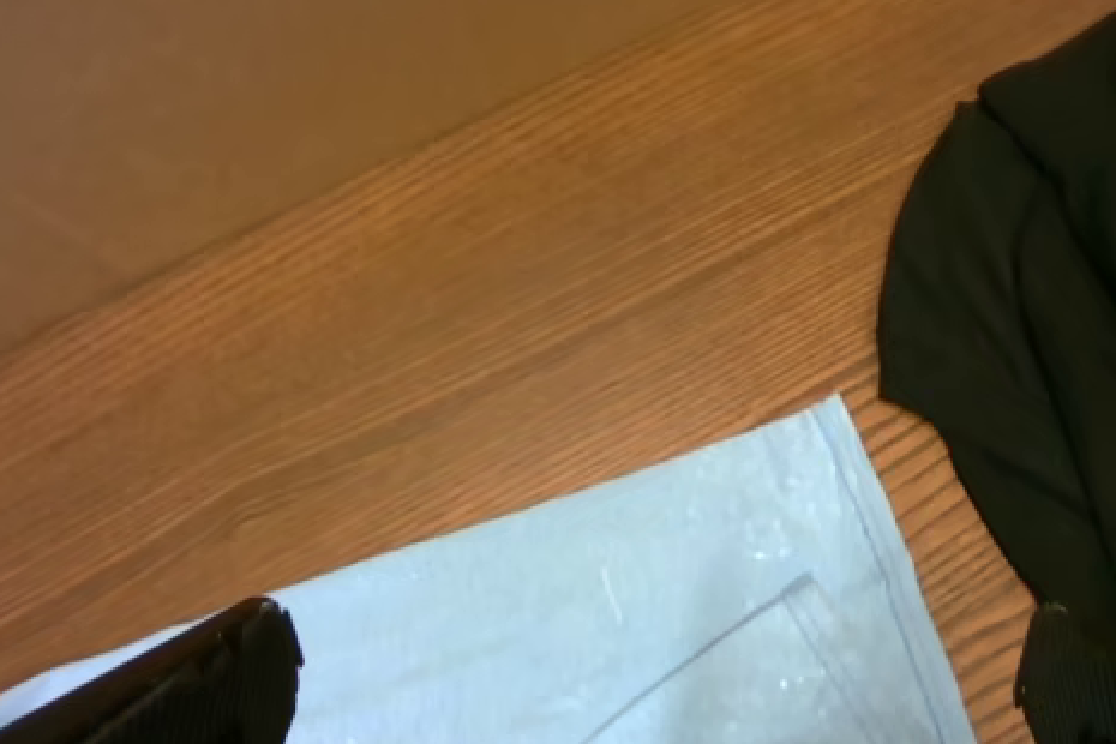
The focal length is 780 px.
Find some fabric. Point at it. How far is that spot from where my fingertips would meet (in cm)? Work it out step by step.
Where the fingertips would meet: at (656, 643), depth ≈ 9.5 cm
Fabric: at (661, 634), depth ≈ 33.6 cm
Forward = object depth − fingertip depth = 33.6 − 9.5 = 24.1 cm
Right of the fingertips ≈ 0.2 cm
Down from the fingertips ≈ 8.5 cm
Distance = √(forward² + right² + down²) = √(24.1² + 0.2² + 8.5²) = 25.6 cm
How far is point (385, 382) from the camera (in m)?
0.40
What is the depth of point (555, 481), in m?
0.37
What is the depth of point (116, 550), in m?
0.38
